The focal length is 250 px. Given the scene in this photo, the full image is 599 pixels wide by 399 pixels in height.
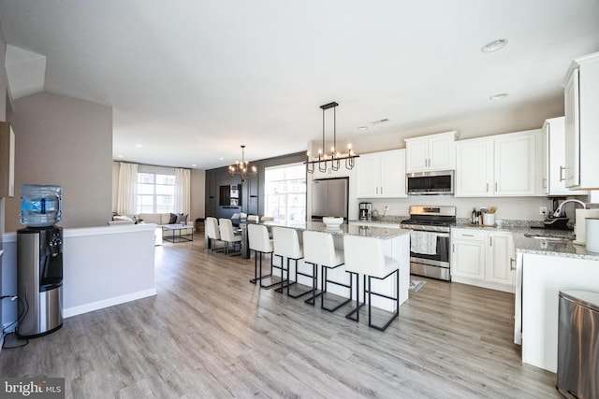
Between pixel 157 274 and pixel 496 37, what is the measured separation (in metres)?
5.47

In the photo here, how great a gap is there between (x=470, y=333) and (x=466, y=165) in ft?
8.88

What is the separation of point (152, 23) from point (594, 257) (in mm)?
3701

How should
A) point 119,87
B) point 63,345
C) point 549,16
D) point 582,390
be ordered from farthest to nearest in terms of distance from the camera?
1. point 119,87
2. point 63,345
3. point 549,16
4. point 582,390

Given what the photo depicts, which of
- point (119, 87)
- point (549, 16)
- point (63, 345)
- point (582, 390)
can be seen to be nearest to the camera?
point (582, 390)

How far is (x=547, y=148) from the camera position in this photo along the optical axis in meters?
3.15

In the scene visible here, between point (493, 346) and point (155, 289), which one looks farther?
point (155, 289)

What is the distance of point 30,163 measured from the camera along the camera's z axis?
10.3 ft

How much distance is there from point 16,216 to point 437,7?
5055 mm

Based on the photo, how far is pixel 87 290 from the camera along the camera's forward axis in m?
2.90

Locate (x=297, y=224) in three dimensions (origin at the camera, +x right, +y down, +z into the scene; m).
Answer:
(-0.04, 0.39, 3.82)

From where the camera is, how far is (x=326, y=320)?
8.89 ft

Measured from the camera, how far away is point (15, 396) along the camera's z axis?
1637 millimetres

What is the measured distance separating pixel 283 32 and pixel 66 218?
366cm

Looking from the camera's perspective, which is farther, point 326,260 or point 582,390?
point 326,260

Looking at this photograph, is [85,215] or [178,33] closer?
[178,33]

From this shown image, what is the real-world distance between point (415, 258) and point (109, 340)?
14.1 feet

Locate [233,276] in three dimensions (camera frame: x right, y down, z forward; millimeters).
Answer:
(-1139, 1325, 4270)

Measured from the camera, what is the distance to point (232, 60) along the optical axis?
2498 millimetres

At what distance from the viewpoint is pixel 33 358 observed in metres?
2.02

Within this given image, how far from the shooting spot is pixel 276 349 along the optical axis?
7.07ft

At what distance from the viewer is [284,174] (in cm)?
784

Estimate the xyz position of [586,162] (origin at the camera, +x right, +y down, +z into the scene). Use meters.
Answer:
(2.03, -0.27, 1.75)
